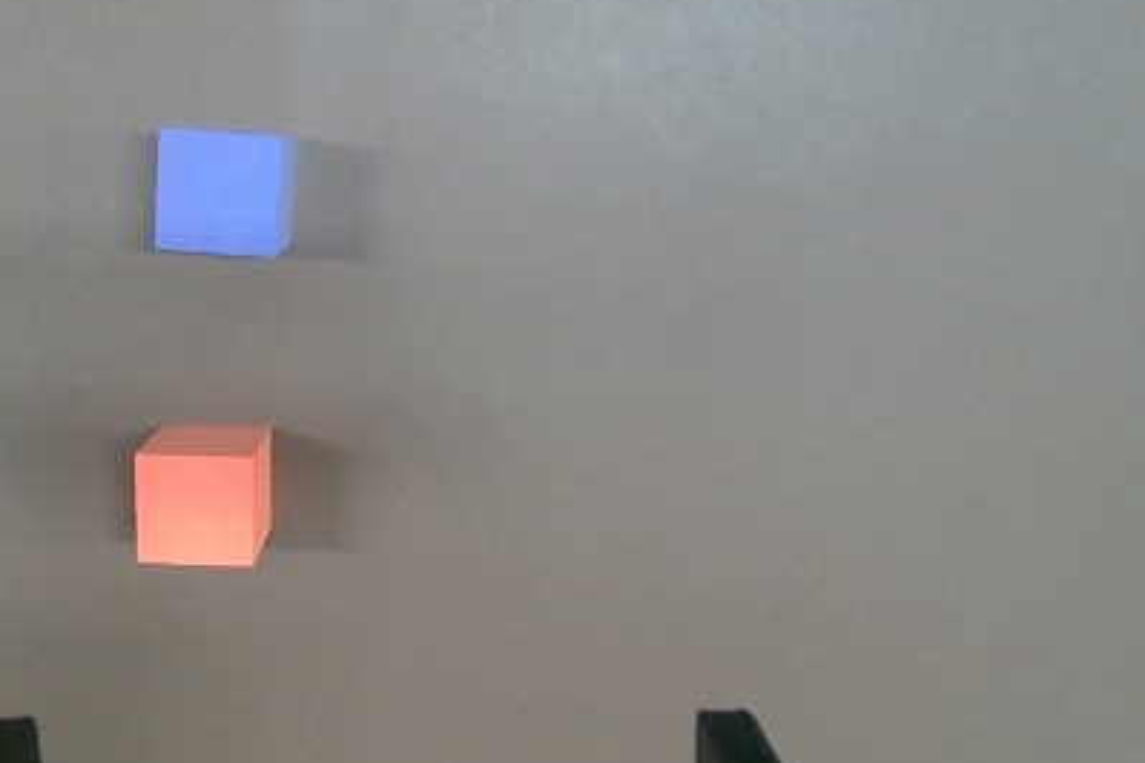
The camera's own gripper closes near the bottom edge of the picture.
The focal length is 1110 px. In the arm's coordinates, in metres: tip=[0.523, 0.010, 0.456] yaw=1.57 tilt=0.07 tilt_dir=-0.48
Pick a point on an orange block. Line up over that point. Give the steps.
Orange block: pixel (205, 497)
Going straight down, the gripper lands at: (442, 289)
Offset right in the image ≈ -0.123 m
Offset up in the image ≈ -0.101 m
Image right, in the arm's axes = (cos(yaw), sin(yaw)) = (cos(1.57), sin(1.57)) = (0.001, 1.000)
Image up, in the arm's axes = (-sin(yaw), cos(yaw)) = (-1.000, 0.001)
Move = offset right × image right + offset up × image up = -0.123 × (0.001, 1.000) + (-0.101) × (-1.000, 0.001) = (0.101, -0.123) m
Target = tip + move = (0.523, 0.010) + (0.101, -0.123) = (0.624, -0.113) m
Length of the move = √(0.101² + (-0.123)²) = 0.159 m
Lined up before moving (within 0.02 m)? 0.159 ≥ 0.02, so no
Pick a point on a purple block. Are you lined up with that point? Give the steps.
Purple block: pixel (225, 193)
Going straight down, the gripper lands at: (442, 289)
Offset right in the image ≈ -0.106 m
Offset up in the image ≈ 0.057 m
Image right, in the arm's axes = (cos(yaw), sin(yaw)) = (cos(1.57), sin(1.57)) = (0.001, 1.000)
Image up, in the arm's axes = (-sin(yaw), cos(yaw)) = (-1.000, 0.001)
Move = offset right × image right + offset up × image up = -0.106 × (0.001, 1.000) + 0.057 × (-1.000, 0.001) = (-0.057, -0.106) m
Target = tip + move = (0.523, 0.010) + (-0.057, -0.106) = (0.466, -0.096) m
Length of the move = √((-0.057)² + (-0.106)²) = 0.120 m
Lined up (within 0.02 m)? 0.120 ≥ 0.02, so no
